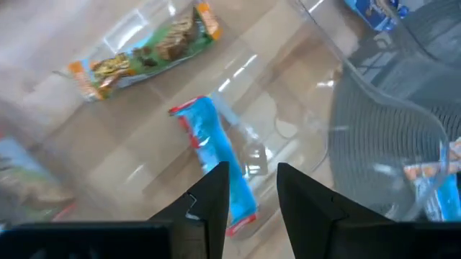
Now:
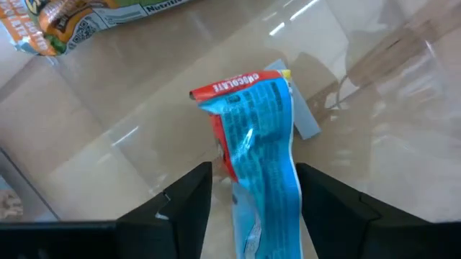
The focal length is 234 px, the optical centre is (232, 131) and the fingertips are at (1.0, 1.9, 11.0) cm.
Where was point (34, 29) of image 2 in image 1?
[95, 89]
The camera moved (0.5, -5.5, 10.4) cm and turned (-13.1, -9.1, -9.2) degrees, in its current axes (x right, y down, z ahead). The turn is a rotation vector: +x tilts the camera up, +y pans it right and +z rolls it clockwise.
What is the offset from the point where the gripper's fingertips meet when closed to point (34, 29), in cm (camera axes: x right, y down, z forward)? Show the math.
Same point in image 1: (95, 89)
Lens distortion: small
Without the rotation = (95, 89) rotated by (13.1, 9.1, 9.2) degrees = (145, 17)
Shift in x = 145 - 34 = 111 px
Pixels from centre = 145 - 232 = -87 px
Depth = (focal length × move right - pixels from centre × move ahead) / shift = (234 × 0.5 - (-87) × 10.4) / 111 = (117 - (-904.8)) / 111 = 1021.8 / 111 = 9.2 cm
Right of the camera ≈ -7.9 cm
Down from the camera ≈ -4.1 cm
Offset = (right, down, depth) - fingertips = (-7.9, -4.1, 9.2) - (1.0, 1.9, 11.0) = (-8.9, -6.0, -1.8) cm
Would closing now pinch that exact spot? no
